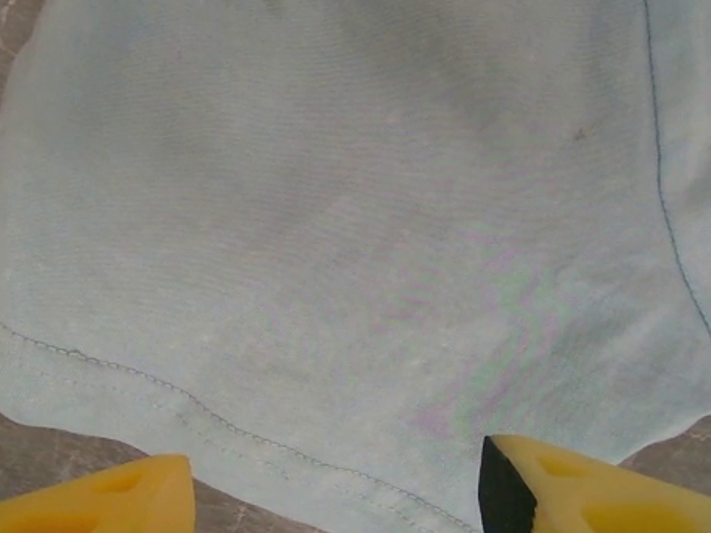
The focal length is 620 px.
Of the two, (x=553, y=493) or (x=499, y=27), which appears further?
(x=499, y=27)

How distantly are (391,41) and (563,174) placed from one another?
5.0cm

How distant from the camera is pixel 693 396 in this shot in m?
0.168

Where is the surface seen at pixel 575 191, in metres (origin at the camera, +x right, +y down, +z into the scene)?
(0.051, -0.018, 0.145)

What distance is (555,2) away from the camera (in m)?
0.129

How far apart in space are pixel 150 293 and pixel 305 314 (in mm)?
38

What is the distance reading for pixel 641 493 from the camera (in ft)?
0.241

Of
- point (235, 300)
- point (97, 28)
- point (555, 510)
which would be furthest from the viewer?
point (235, 300)

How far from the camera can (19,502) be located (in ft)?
0.236

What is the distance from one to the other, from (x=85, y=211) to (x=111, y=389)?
46 millimetres

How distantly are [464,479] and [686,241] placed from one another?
0.276 feet

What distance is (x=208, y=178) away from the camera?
13.7 centimetres

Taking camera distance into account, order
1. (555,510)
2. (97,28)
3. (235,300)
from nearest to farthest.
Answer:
(555,510)
(97,28)
(235,300)

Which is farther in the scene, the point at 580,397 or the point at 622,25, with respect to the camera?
the point at 580,397

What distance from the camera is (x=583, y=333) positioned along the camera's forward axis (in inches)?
6.24

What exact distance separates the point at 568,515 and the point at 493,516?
0.067ft

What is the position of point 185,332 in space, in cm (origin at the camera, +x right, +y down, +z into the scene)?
(-4.2, 1.6, 15.1)

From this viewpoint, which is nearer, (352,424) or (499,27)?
(499,27)

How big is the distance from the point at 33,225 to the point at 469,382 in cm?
11.3

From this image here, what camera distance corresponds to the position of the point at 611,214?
147 mm

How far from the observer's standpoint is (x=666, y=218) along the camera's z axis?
0.488 feet

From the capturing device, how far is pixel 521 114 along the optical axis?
0.450 feet

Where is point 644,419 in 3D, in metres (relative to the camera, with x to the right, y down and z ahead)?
(0.077, 0.041, 0.169)
